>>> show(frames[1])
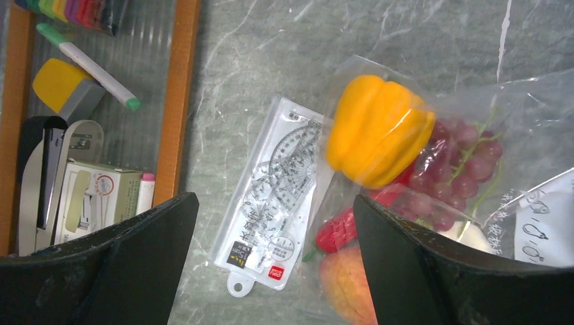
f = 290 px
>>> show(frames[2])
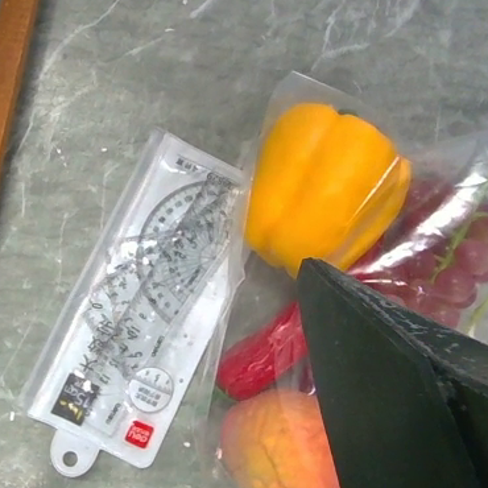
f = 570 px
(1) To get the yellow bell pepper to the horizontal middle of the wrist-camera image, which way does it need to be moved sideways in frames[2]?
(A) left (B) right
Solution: A
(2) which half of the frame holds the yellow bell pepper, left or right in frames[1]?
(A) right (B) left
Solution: A
